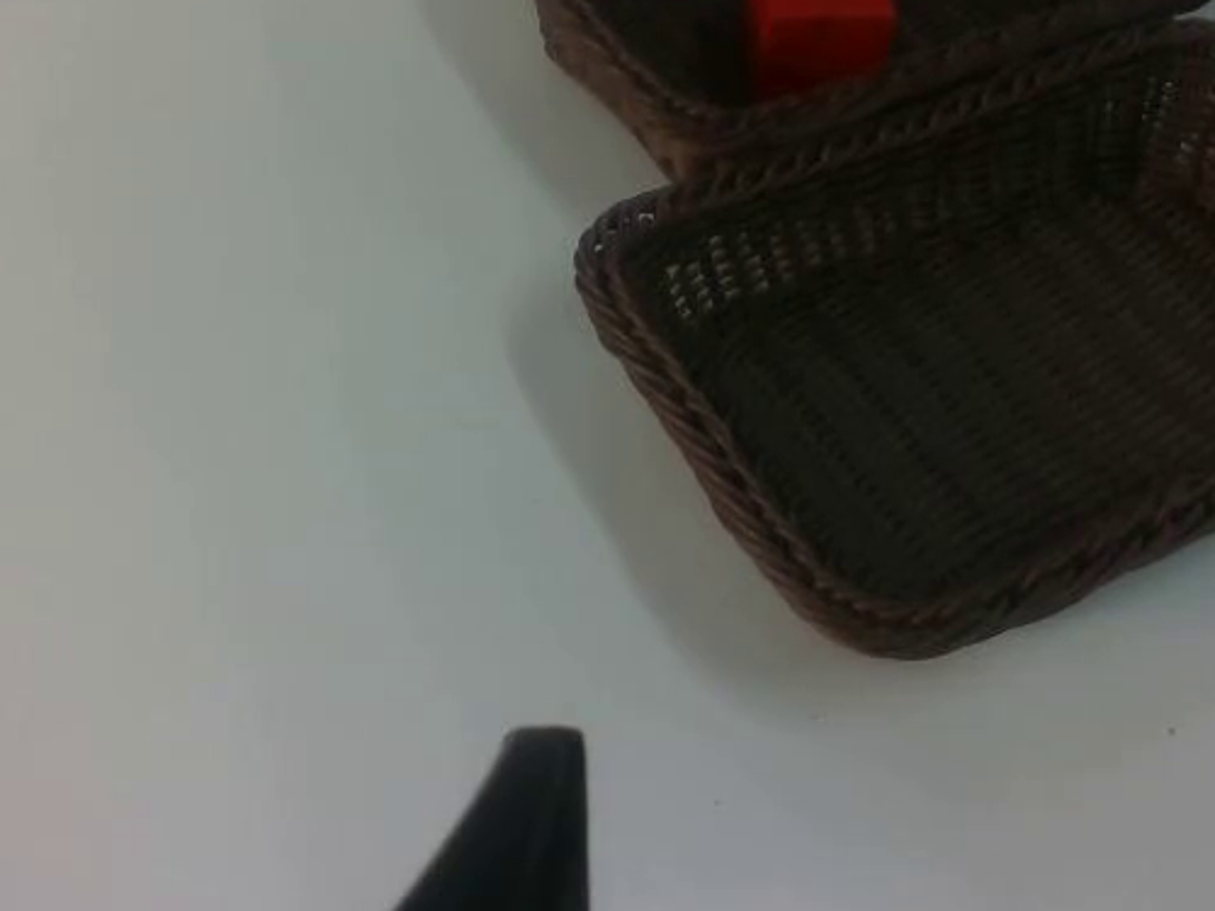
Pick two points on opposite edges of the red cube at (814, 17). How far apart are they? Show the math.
Actual size ~ 5.4 cm
Edge pixels: (752, 17), (895, 17)
Size in the image = 895 - 752 = 143 px
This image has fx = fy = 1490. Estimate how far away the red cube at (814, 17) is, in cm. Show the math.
Depth = focal length * actual size / size in the image = 1490 * 5.4 / 143 = 56.3 cm
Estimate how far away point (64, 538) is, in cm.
49.2
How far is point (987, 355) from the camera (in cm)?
54.0
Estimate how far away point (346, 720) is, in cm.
45.6
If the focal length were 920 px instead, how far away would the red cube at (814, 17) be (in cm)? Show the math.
Depth = focal length * actual size / size in the image = 920 * 5.4 / 143 = 34.7 cm
